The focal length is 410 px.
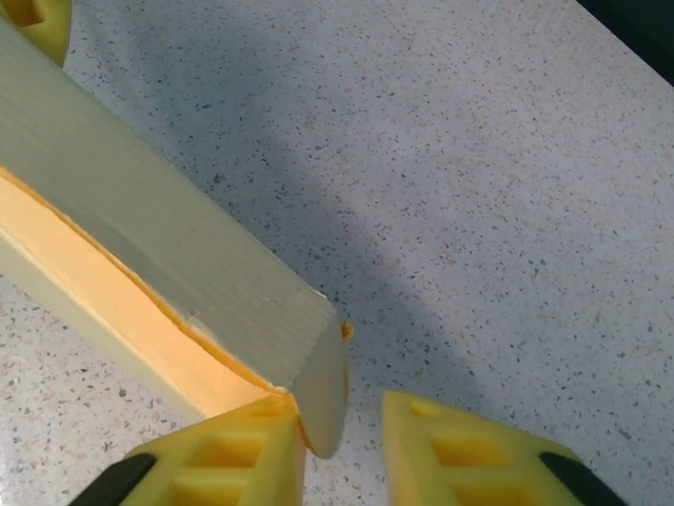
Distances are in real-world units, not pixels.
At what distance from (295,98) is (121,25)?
0.491 ft

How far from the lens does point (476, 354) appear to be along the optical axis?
0.783ft

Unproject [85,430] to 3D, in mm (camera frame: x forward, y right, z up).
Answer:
(193, -120, -82)

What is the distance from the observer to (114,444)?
7.58 inches

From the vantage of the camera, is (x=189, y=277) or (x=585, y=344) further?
(x=585, y=344)

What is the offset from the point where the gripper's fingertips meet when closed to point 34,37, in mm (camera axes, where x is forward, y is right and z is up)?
(27, -91, 99)

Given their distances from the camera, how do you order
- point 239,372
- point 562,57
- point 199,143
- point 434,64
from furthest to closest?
point 562,57 → point 434,64 → point 199,143 → point 239,372

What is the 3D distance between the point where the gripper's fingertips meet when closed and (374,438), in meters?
0.13

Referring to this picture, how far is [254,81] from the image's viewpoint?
0.31 meters

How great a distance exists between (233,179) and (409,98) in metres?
0.16

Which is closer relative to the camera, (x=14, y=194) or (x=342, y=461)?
(x=14, y=194)

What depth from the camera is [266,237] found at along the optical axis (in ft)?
0.83

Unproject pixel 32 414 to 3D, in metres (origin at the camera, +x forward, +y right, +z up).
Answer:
(0.193, -0.145, -0.074)

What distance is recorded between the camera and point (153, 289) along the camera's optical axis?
77 mm

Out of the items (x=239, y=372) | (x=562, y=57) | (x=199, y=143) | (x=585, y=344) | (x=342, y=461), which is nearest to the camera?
(x=239, y=372)

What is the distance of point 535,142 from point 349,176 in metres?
0.16

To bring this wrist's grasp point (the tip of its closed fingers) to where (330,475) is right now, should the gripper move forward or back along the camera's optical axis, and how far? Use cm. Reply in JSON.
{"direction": "forward", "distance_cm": 10.7}

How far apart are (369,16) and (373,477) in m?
0.36

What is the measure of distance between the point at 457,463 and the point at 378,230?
20.1 centimetres

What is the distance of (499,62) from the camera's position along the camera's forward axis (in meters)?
0.36

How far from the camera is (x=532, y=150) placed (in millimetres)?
320

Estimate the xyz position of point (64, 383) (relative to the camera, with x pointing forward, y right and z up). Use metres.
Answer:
(0.201, -0.135, -0.062)

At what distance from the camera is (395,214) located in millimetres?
274

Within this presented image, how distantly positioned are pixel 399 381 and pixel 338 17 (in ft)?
1.02

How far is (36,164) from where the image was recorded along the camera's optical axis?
3.21 inches

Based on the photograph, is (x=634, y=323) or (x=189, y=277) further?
(x=634, y=323)

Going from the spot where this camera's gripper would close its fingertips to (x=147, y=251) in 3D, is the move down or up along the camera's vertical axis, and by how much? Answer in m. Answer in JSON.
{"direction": "up", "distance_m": 0.036}
